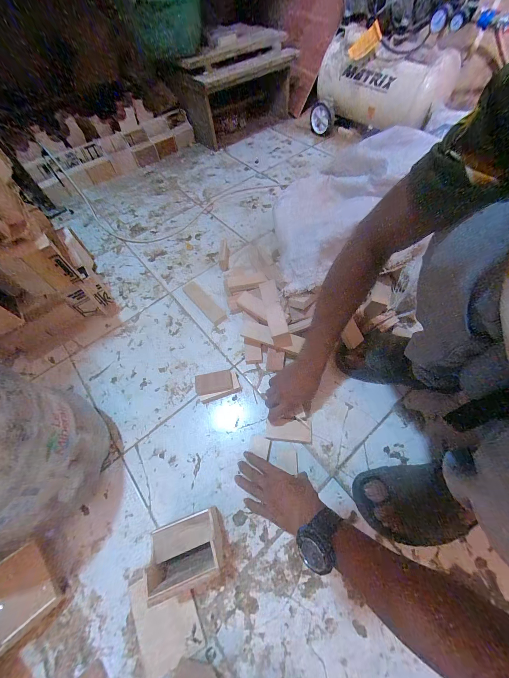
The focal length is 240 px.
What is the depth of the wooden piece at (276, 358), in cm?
57.8
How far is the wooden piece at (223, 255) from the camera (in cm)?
77.4
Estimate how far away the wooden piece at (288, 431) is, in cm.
50.0
